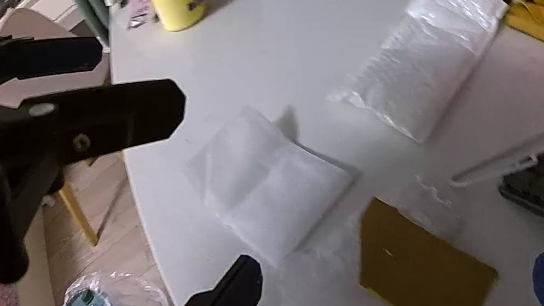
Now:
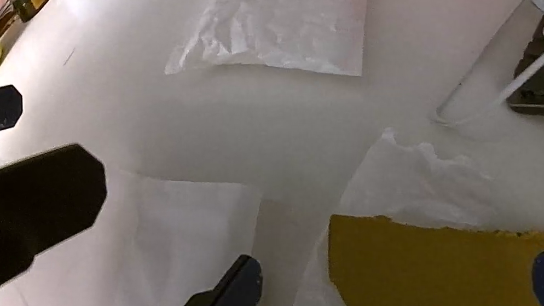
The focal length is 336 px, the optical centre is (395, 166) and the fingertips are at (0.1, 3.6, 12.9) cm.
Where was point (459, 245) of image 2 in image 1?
[419, 235]
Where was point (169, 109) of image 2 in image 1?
[322, 117]
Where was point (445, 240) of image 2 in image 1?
[417, 231]
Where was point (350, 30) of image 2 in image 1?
[429, 117]
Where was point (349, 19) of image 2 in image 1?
[432, 111]
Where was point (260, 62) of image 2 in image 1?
[377, 115]
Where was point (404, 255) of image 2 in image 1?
[393, 225]
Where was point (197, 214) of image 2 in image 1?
[317, 173]
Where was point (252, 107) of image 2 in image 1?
[364, 136]
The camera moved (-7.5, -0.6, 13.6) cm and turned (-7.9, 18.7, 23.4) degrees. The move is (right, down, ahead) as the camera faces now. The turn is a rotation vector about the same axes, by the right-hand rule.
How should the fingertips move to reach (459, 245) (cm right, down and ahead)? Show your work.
Same point in image 1: (419, 235)
Lens distortion: small
Without the rotation = (419, 235) rotated by (7.9, -18.7, -23.4) degrees = (327, 197)
Disparity in x = 327 - 459 = -132 px
Pixels from centre = 327 - 395 = -68 px
Depth = (focal length * move right - pixels from centre * move ahead) / disparity = (336 * (-7.5) - (-68) * 13.6) / (-132) = (-2520 - (-924.8)) / (-132) = -1595.2 / (-132) = 12.1 cm
Right of the camera ~ 2.4 cm
Down from the camera ~ 3.0 cm
From the fingertips = (right, down, depth) - fingertips = (2.4, 3.0, 12.1) - (0.1, 3.6, 12.9) = (2.3, -0.6, -0.8) cm
Would closing now pinch that exact spot? maybe
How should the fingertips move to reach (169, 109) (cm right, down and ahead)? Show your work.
Same point in image 1: (322, 117)
Lens distortion: too large to triangulate
Depth by eye ~ 14.9 cm
Right of the camera ~ -12.2 cm
Down from the camera ~ -3.0 cm
From the fingertips = (right, down, depth) - fingertips = (-12.2, -3.0, 14.9) - (0.1, 3.6, 12.9) = (-12.3, -6.6, 2.0) cm
Would closing now pinch that exact spot? no
